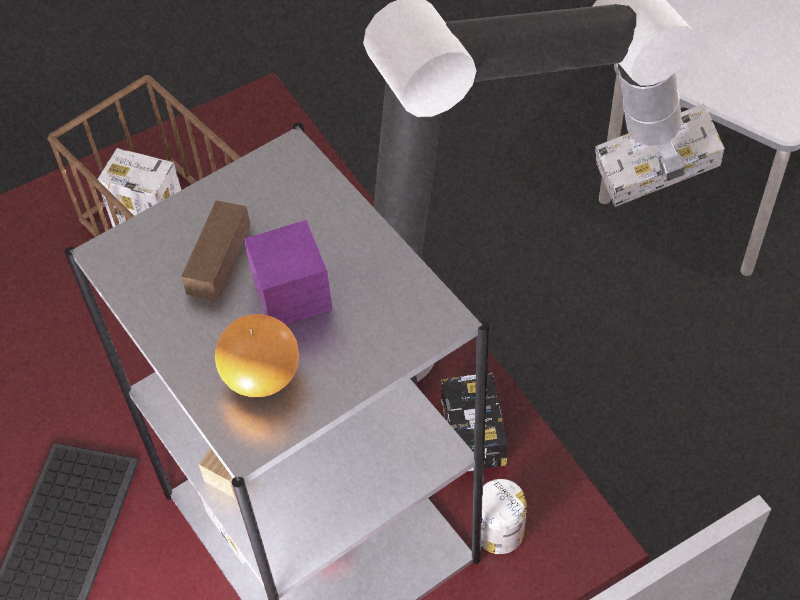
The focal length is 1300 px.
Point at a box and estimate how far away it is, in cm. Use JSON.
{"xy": [640, 162], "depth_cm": 184.1}
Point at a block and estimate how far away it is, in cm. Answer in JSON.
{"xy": [216, 250], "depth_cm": 131.5}
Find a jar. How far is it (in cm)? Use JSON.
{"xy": [502, 516], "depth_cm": 168.6}
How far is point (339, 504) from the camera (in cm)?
149.3
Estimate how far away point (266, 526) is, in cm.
148.1
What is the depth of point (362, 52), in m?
3.46
